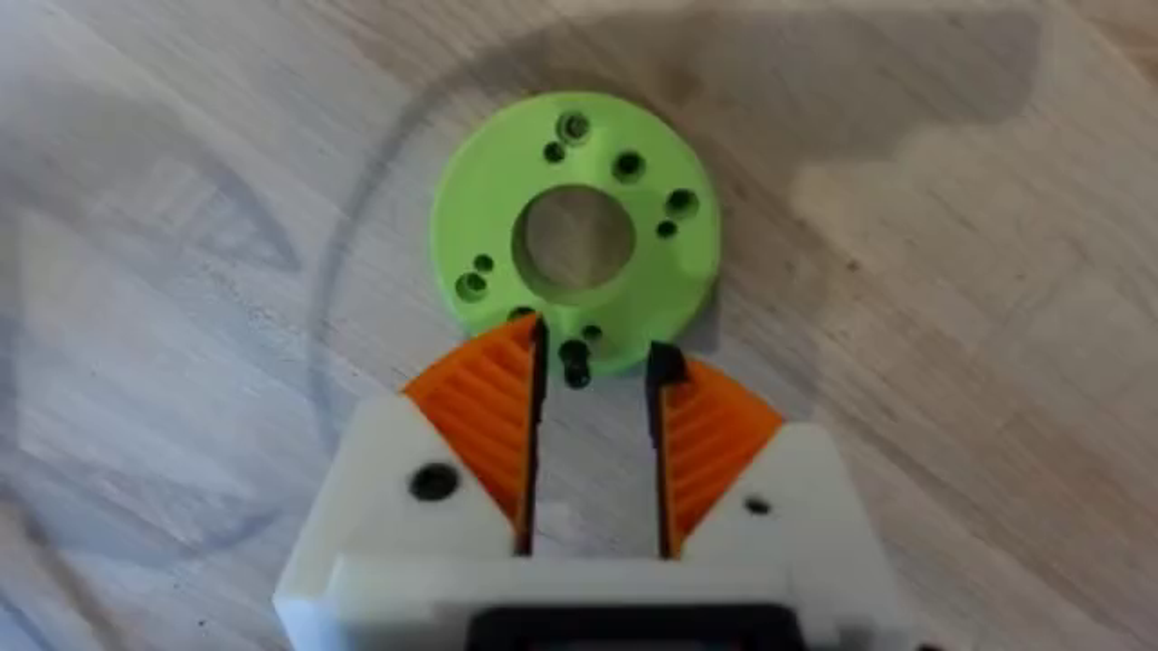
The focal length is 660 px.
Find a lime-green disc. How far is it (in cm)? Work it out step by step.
Pixel: (565, 138)
Endpoints: (443, 176), (714, 279)
Size in the image = √((714 - 443)² + (279 - 176)²) = 290 px
Physical size ≈ 9.0 cm
Distance = focal length × physical size / size in the image = 660 × 9.0 / 290 = 20.5 cm
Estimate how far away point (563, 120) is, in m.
0.187
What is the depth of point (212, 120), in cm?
20.8
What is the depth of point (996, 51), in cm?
19.3
